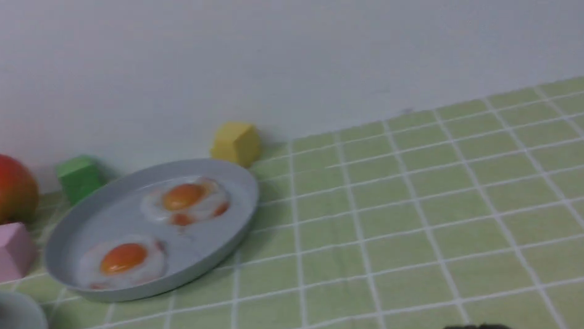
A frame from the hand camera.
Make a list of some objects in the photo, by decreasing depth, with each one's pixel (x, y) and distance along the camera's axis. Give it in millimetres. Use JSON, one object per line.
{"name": "green cube", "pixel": [79, 177], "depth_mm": 563}
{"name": "yellow cube", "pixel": [239, 143], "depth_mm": 537}
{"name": "gray plate", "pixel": [112, 213], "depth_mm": 531}
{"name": "fried egg", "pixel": [183, 201], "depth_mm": 507}
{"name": "fried egg", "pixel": [130, 260], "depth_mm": 451}

